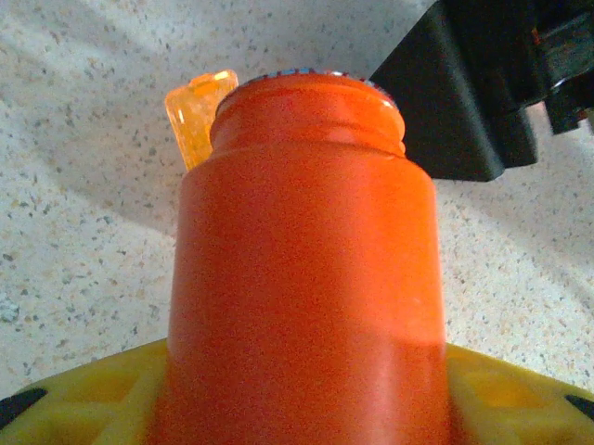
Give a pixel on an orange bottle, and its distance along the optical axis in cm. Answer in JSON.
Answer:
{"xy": [307, 232], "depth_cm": 5.3}

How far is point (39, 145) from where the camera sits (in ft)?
0.49

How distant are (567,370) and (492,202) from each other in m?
0.10

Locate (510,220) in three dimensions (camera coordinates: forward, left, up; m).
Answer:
(0.223, -0.133, 0.001)

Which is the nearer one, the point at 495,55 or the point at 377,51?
the point at 495,55

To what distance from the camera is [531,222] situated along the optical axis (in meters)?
0.23

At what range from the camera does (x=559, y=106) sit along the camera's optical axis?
5.15 inches

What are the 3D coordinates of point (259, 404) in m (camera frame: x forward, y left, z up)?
(0.049, 0.005, -0.025)

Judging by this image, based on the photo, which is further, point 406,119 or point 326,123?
point 406,119

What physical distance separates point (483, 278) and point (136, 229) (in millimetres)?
183

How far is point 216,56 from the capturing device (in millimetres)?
190

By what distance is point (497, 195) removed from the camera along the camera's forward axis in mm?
226

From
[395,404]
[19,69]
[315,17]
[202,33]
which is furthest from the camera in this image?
[315,17]

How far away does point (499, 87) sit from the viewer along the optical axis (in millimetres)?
112

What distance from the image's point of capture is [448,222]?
0.21m

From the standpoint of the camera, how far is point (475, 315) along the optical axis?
194mm

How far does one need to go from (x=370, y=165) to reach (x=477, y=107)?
3.13 inches

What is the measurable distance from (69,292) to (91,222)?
0.094 ft
